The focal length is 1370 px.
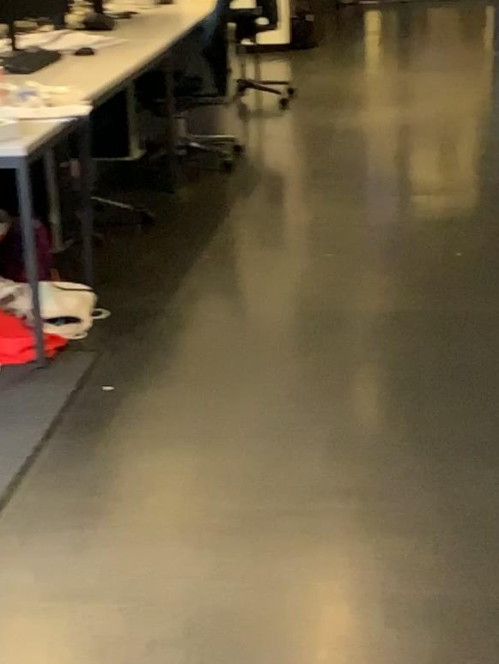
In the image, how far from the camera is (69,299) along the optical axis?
4724 millimetres

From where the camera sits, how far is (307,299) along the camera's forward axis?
4878mm

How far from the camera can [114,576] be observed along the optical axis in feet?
10.2

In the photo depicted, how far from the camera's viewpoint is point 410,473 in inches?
140

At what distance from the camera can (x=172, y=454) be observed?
371 cm

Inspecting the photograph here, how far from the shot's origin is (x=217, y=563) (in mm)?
3150

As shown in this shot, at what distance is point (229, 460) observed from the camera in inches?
144

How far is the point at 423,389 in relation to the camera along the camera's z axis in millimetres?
4066

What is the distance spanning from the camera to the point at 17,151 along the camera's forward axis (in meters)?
4.27

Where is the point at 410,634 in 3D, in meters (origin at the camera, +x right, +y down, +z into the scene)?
(0.33, 0.62, 2.84)
